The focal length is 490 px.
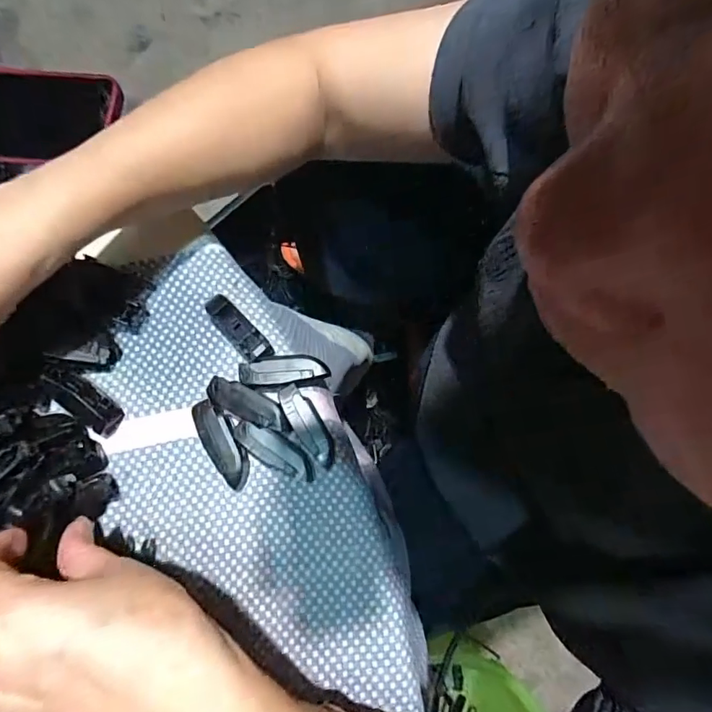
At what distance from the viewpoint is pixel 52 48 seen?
4.337ft

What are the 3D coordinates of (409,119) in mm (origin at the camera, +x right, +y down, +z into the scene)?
(34, -147, 303)

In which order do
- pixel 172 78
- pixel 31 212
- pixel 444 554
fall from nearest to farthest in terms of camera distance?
pixel 31 212
pixel 444 554
pixel 172 78

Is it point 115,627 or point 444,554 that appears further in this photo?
point 444,554

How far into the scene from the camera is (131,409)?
12.18 inches

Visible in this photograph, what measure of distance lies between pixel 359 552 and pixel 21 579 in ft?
0.558

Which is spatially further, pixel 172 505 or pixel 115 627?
pixel 172 505

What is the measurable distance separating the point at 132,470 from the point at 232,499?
0.212ft

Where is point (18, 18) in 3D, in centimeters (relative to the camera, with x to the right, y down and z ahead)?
(-92.7, -92.7, 133.5)

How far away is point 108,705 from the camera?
17.4 centimetres

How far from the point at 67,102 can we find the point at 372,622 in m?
0.444

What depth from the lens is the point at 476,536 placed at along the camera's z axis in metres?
0.487

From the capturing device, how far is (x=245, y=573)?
289 millimetres

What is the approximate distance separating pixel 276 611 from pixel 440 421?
0.257 metres

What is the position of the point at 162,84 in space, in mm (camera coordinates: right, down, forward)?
(-524, -735, 1314)

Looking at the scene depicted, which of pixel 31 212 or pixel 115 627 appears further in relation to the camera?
pixel 31 212

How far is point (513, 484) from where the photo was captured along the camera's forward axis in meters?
0.447

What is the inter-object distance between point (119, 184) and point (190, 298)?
0.092 m

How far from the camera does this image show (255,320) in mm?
322

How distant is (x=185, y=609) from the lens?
200mm

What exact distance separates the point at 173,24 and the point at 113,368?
136.9 cm

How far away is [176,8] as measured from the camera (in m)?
1.323

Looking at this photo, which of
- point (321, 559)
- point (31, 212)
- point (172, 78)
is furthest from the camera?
point (172, 78)
